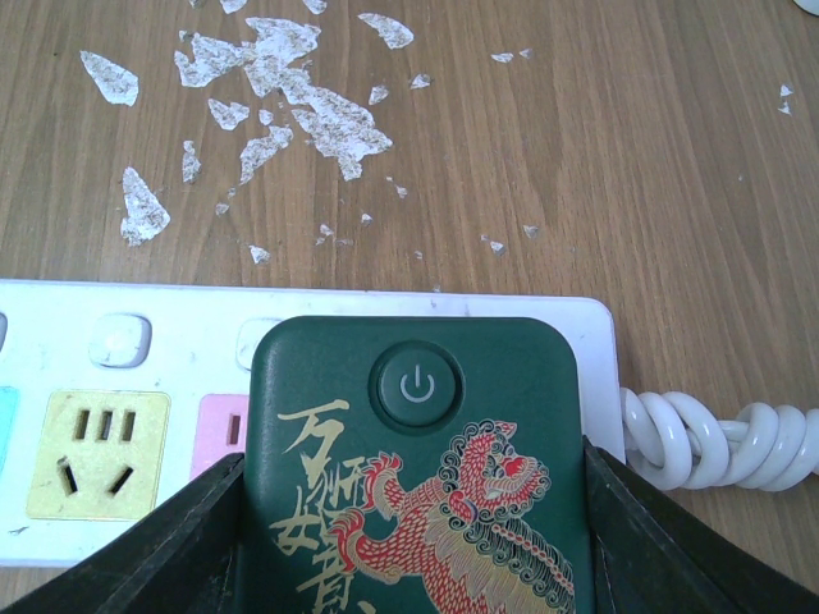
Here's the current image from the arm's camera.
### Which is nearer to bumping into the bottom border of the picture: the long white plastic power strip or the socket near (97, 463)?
The socket.

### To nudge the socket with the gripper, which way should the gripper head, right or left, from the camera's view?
Left.

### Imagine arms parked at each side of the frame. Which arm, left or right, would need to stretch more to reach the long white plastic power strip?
Right.

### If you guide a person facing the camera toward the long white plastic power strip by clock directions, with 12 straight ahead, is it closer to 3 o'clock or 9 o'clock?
3 o'clock.

